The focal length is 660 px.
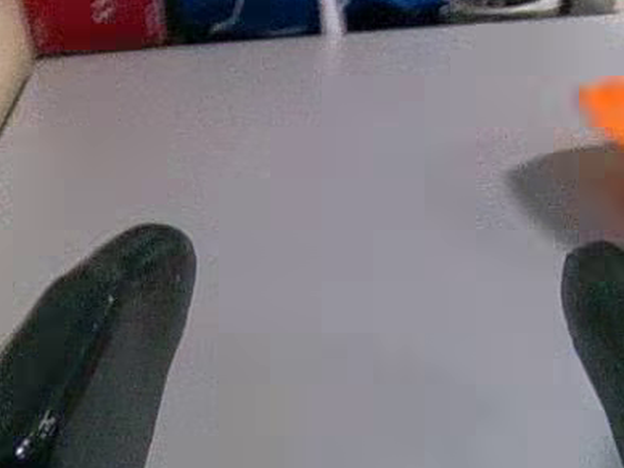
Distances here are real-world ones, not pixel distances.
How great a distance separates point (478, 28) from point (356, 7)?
0.157 meters

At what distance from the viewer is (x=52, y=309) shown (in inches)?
2.90

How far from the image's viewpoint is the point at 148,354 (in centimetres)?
8.5

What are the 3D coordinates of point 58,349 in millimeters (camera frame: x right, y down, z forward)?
(-26, 12, 68)

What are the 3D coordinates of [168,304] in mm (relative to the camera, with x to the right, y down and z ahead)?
(-20, 10, 93)

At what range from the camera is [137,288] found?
0.081 metres

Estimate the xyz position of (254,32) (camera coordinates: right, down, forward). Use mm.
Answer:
(-71, -253, 820)

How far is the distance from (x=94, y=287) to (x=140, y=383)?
14 millimetres

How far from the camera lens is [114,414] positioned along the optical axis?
0.074 m

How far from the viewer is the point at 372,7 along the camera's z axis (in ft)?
2.733

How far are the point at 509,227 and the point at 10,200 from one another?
0.343 meters

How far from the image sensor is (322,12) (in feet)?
2.591

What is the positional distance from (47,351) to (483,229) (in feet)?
1.255

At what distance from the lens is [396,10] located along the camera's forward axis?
853mm

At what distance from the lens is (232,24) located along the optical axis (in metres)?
0.823

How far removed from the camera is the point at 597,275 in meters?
0.093
